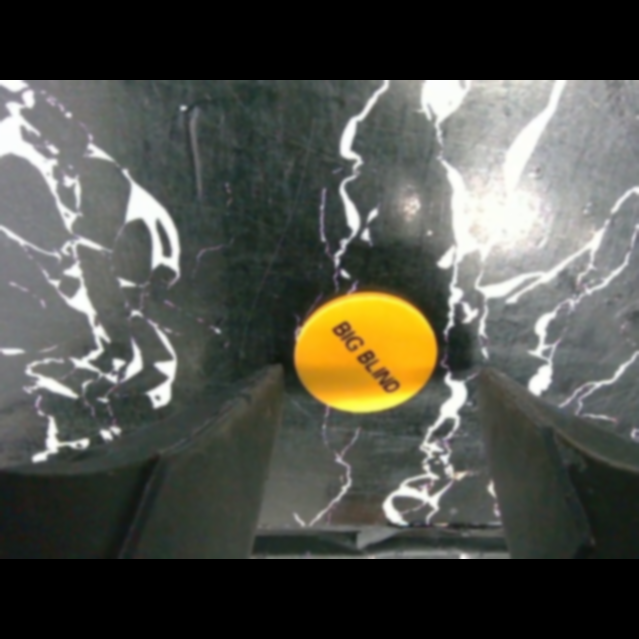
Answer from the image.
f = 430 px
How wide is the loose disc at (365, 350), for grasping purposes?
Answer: About 0.048 meters
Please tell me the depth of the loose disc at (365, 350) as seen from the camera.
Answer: About 0.142 meters
